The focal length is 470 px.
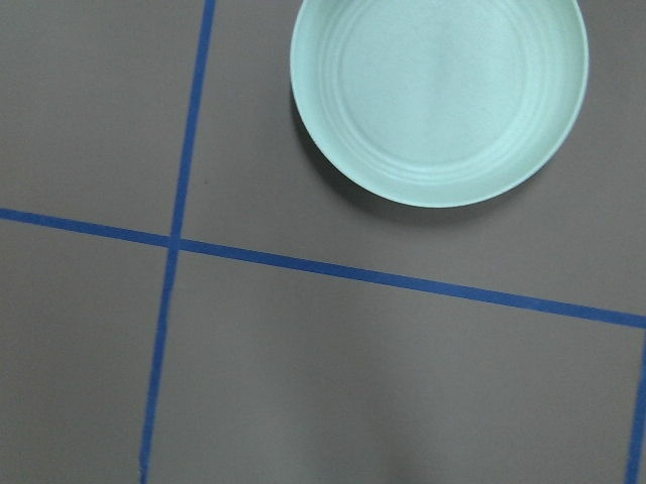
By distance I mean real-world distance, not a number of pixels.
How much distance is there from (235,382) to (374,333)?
132mm

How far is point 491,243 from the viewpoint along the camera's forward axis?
1.280 ft

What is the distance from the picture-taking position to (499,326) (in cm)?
39.0

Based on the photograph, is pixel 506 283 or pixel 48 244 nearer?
pixel 506 283

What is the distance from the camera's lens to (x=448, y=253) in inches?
15.50

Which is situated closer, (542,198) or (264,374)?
(542,198)

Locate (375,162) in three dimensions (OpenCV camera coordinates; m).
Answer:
(0.044, -0.064, 0.384)

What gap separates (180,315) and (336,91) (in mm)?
240

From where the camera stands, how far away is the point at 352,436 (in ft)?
1.32

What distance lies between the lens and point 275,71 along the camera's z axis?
407 mm

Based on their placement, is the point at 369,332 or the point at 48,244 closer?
the point at 369,332

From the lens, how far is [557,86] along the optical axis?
0.37 m

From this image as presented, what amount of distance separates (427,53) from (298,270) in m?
0.21

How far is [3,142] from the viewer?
43.3cm

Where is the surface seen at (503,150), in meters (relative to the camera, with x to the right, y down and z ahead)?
(0.146, -0.073, 0.378)

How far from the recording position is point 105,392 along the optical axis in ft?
1.40

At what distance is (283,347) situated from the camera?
0.41 meters

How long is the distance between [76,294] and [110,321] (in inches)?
1.60

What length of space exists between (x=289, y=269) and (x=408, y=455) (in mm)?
189

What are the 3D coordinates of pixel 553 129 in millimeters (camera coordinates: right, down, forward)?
(180, -87, 363)

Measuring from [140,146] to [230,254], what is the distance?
128 millimetres
